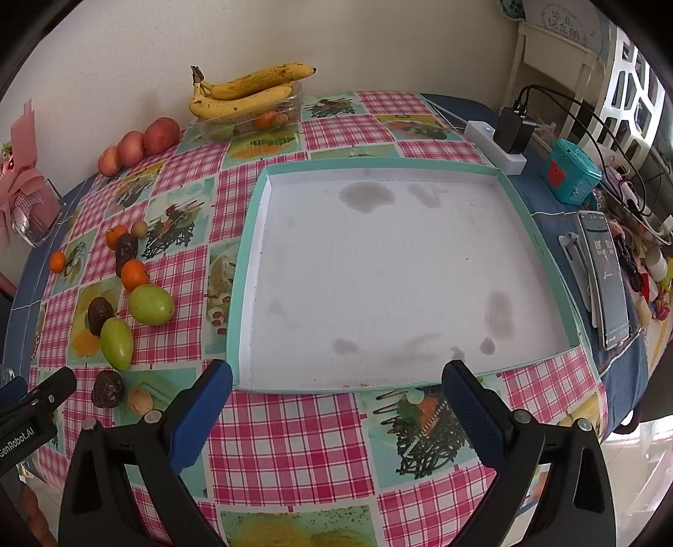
Is pixel (278, 448) nearer to the point the photo was taken from than pixel (435, 268)? Return a boolean. true
Does pixel (412, 496) lie beyond 0.064 m of the camera? Return a boolean. true
What depth does the camera see pixel (368, 93) at in m? 0.420 m
Could you figure out which of pixel (350, 395) and pixel (325, 177) is farther away? pixel (325, 177)
Depth to pixel (386, 492), please. [m] 0.139 m
How far are pixel (325, 177) and pixel (368, 93) from each other in m? 0.321 m
